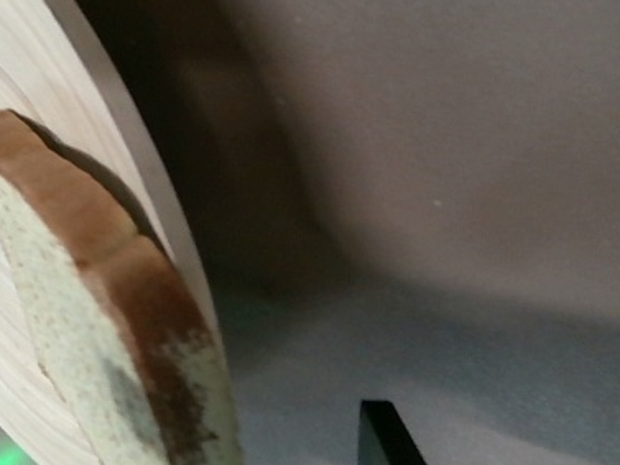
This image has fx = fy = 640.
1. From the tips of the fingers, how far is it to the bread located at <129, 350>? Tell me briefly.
3.2 centimeters in a straight line.
